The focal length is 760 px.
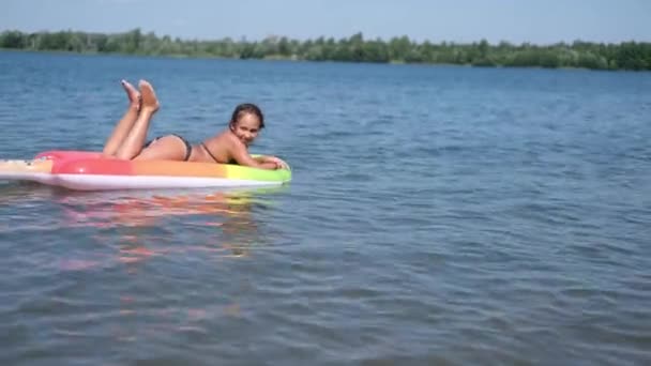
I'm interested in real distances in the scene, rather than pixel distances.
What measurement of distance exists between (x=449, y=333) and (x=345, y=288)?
880mm

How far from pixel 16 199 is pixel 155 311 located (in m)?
3.54

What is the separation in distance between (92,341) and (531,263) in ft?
10.7

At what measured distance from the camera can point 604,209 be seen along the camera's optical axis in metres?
7.95

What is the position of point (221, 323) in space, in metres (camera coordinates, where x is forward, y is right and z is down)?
(4.10, -0.56, 0.76)

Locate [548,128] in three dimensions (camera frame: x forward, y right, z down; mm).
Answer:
(19469, 5731, -1388)

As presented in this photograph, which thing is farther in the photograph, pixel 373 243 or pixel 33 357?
pixel 373 243

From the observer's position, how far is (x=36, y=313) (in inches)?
162

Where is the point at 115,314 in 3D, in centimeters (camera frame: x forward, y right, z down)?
(414, -115, 72)

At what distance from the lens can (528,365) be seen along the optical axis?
149 inches

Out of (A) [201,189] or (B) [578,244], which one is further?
(A) [201,189]

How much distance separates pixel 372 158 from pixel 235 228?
19.1ft

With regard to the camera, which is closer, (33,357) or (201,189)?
(33,357)

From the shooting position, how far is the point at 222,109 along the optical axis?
23.3m

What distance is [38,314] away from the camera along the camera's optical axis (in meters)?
4.09

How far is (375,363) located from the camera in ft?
12.2

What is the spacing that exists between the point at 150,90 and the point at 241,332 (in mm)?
4051

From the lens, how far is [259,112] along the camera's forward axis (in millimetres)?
8039

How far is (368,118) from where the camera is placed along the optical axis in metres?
21.8

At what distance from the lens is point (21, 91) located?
26156 millimetres

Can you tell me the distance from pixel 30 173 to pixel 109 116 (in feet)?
36.6

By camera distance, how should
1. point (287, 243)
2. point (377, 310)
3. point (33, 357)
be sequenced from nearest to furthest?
point (33, 357) → point (377, 310) → point (287, 243)

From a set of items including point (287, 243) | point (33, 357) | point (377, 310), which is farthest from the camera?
point (287, 243)
